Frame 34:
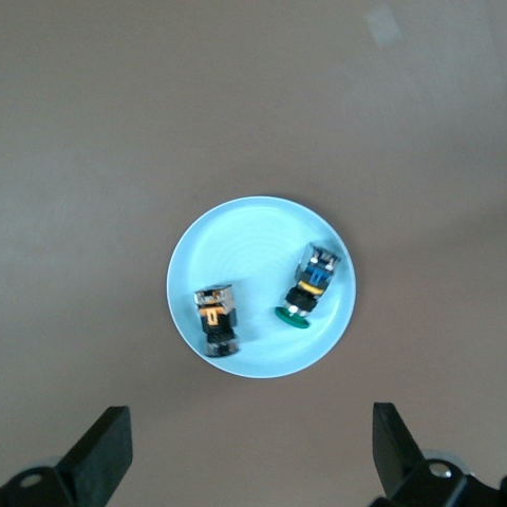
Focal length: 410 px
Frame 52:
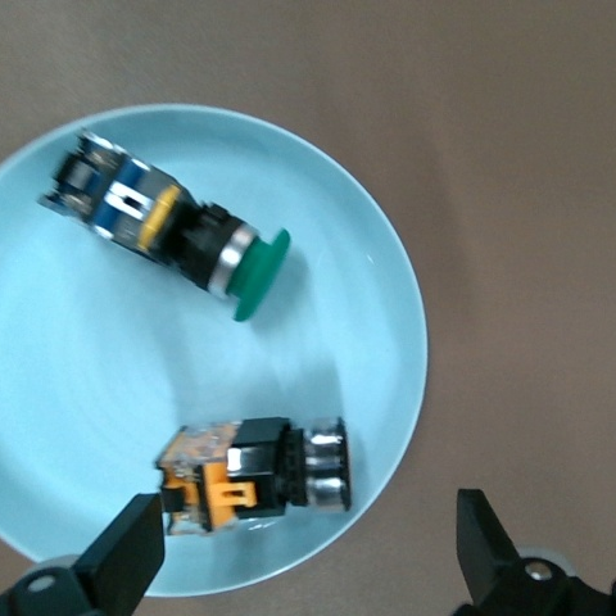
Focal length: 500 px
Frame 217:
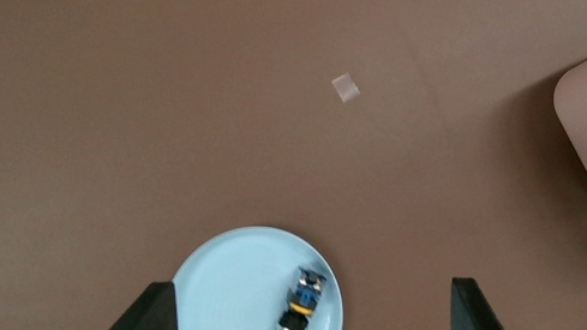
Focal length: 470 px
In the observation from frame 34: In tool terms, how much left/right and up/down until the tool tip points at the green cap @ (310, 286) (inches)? right 1.5in and up 0.7in
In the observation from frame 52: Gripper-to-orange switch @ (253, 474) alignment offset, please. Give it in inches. left 0.8in and up 0.3in
